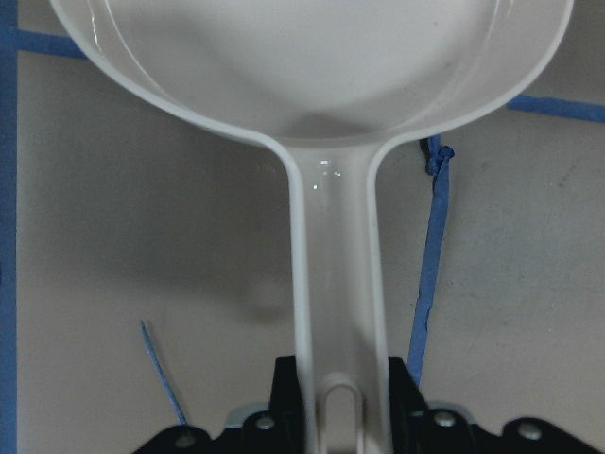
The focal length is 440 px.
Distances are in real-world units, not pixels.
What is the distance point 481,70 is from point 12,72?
23.6 centimetres

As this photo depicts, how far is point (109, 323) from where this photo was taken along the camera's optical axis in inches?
9.68

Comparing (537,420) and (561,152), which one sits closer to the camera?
(537,420)

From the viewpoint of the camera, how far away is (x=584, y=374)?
0.920ft

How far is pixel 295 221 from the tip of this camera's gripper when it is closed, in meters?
0.062

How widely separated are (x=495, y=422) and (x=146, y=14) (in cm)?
30.6

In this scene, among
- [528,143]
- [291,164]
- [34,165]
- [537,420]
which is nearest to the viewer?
[537,420]

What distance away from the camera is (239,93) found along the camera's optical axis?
0.225 metres

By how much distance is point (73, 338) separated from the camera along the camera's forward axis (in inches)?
9.66

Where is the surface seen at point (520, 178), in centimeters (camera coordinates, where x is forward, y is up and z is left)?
(25.7, 3.0, -12.6)

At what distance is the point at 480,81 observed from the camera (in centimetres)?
21.4

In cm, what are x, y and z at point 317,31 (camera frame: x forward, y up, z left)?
(22.5, 10.1, -0.6)

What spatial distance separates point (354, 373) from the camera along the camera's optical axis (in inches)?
5.94

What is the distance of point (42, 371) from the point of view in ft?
0.808

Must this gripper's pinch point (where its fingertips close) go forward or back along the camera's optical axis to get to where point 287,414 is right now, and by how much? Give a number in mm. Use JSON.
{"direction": "back", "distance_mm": 41}

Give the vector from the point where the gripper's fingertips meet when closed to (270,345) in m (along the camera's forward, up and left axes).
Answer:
(0.097, -0.011, 0.032)

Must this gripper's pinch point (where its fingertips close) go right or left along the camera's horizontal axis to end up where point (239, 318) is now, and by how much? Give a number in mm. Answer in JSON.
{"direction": "left", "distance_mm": 50}

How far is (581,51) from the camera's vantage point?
248 mm

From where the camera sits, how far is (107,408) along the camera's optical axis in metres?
0.253

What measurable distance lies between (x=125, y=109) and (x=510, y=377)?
10.90 inches

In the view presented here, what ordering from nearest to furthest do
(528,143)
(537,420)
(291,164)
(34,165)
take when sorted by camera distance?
(537,420)
(291,164)
(34,165)
(528,143)

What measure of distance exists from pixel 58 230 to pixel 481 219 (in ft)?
0.781

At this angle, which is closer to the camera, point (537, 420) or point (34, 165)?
point (537, 420)

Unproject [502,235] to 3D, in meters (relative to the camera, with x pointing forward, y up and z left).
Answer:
(0.261, -0.004, -0.117)

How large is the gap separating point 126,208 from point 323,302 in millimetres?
136

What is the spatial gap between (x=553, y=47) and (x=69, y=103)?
235 mm
